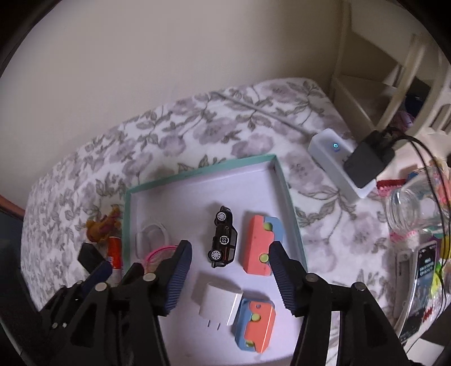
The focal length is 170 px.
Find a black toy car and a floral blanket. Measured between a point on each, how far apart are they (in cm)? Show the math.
Black toy car: pixel (221, 254), depth ≈ 18.2 cm
Floral blanket: pixel (202, 130), depth ≈ 29.3 cm
Difference across the image ≈ 18.8 cm
Depth difference = 29.3 - 18.2 = 11.1 cm
Total distance = √(difference across the image² + depth difference²) = √(18.8² + 11.1²) = 21.8 cm
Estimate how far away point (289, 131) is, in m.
0.27
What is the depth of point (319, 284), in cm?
6.8
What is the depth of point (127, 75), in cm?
27.3
